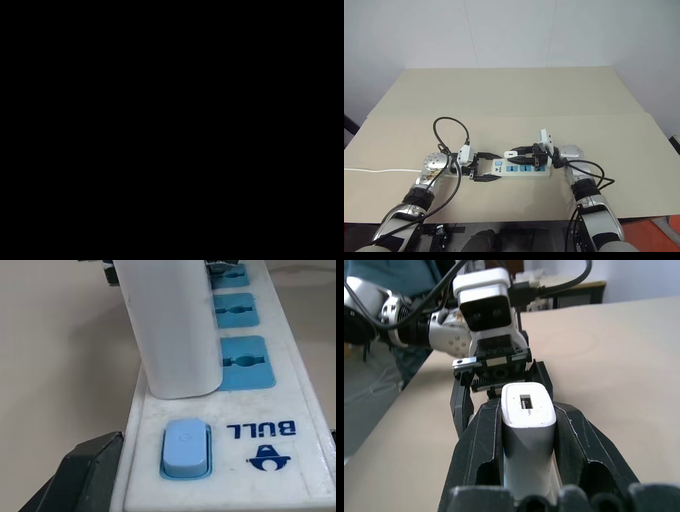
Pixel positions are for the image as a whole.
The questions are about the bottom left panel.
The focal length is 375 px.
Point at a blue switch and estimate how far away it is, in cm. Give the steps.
Position in the image: (186, 451)
Edges: (162, 449), (209, 449)
Apparent size = 209 - 162 = 47 px
Real size ≈ 1.1 cm
Depth = focal length × real size / apparent size = 375 × 1.1 / 47 = 8.8 cm
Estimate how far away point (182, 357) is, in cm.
10.2
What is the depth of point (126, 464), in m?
0.09
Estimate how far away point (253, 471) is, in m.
0.09
